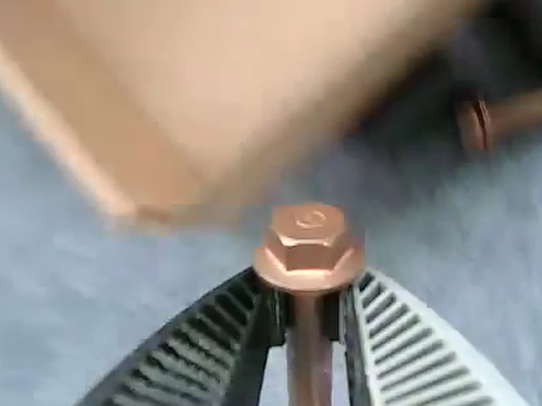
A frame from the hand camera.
Which is closer to where the photo was taken from, pixel (118, 198) or pixel (490, 341)?
[1] pixel (118, 198) [2] pixel (490, 341)
Answer: [1] pixel (118, 198)
Which is closer to where the photo was taken from, pixel (399, 84) or pixel (281, 367)?
[1] pixel (399, 84) [2] pixel (281, 367)
Answer: [1] pixel (399, 84)
Which is closer to where the photo was taken from, pixel (471, 299) or pixel (39, 384)?
[1] pixel (471, 299) [2] pixel (39, 384)
Answer: [1] pixel (471, 299)
